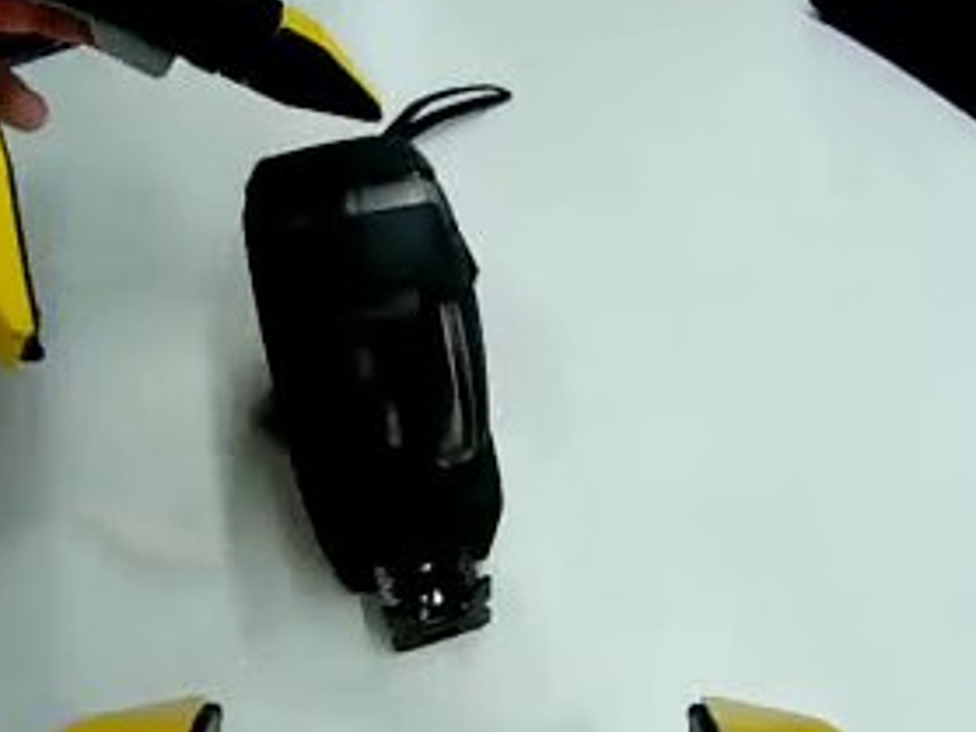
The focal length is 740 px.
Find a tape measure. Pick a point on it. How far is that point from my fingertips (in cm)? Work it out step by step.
Where the fingertips would meet: pixel (451, 703), depth ~ 12.5 cm
Tape measure: pixel (376, 362), depth ~ 14.3 cm
Forward = object depth - fingertip depth = 14.3 - 12.5 = 1.8 cm
Right of the fingertips ~ -1.4 cm
Down from the fingertips ~ -6.2 cm
Total distance = sqrt(forward**2 + right**2 + down**2) = sqrt(1.8**2 + (-1.4)**2 + (-6.2)**2) = 6.6 cm
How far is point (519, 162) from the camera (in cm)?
30.4
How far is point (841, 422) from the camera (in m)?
0.20
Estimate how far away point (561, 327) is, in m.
0.24
